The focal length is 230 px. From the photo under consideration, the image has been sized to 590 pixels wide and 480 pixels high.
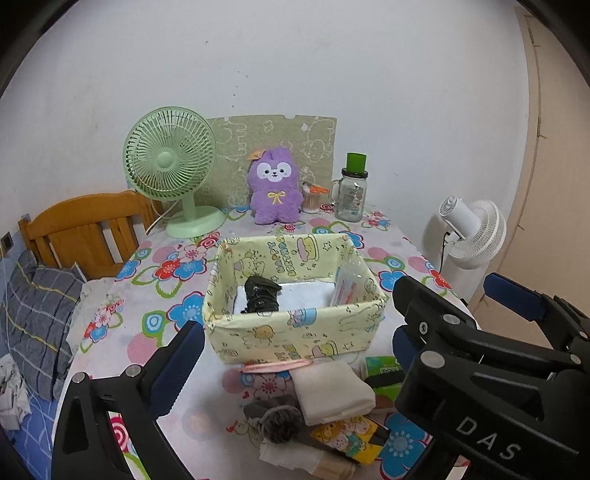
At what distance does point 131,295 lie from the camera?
343 mm

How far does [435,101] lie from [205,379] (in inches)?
38.18

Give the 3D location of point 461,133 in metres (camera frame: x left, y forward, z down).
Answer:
(-0.640, 0.612, -0.487)

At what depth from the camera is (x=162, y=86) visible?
1.402 ft

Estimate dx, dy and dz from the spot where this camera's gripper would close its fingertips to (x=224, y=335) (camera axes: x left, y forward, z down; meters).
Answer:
(0.073, 0.081, 0.042)

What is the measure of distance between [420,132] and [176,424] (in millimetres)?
945

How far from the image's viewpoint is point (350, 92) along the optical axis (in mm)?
529

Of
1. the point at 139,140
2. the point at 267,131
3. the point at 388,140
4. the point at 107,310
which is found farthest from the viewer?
the point at 388,140

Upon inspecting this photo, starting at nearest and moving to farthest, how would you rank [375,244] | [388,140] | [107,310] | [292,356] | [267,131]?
[292,356]
[107,310]
[375,244]
[267,131]
[388,140]

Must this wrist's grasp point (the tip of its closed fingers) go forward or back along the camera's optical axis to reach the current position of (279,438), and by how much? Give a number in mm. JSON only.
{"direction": "forward", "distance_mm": 26}

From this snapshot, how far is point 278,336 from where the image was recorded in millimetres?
224

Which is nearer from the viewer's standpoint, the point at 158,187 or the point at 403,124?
the point at 158,187

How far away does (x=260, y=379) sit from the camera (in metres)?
0.248

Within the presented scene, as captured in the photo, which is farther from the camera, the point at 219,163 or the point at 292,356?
the point at 219,163

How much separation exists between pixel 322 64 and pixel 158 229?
0.673 meters

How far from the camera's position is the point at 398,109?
56.5cm

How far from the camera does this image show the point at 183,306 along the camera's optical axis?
0.338 meters

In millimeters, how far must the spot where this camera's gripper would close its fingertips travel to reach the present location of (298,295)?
226

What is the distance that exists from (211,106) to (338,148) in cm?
40.0

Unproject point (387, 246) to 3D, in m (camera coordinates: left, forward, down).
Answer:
(-0.216, 0.515, -0.029)

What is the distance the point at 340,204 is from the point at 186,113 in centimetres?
44.3

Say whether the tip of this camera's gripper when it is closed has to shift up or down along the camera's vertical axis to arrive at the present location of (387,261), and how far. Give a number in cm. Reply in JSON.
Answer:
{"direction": "up", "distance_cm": 2.8}

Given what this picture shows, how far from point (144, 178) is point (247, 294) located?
0.348 meters

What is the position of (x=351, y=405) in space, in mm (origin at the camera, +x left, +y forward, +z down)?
(-50, 176, 138)

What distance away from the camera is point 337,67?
47.9cm

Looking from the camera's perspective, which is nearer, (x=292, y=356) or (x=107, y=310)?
(x=292, y=356)

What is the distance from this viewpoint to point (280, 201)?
0.561 metres
